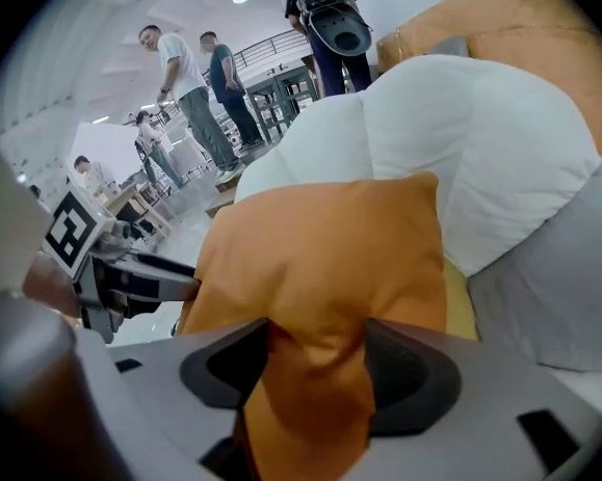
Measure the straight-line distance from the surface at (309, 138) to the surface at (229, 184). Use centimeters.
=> 140.3
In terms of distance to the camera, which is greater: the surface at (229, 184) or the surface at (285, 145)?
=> surface at (229, 184)
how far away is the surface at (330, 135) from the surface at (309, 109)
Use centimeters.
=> 10.4
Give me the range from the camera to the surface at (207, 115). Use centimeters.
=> 98.8
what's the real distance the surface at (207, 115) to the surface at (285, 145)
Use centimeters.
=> 124.0
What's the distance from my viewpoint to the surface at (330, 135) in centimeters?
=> 30.9
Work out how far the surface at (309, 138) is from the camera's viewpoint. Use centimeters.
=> 33.3
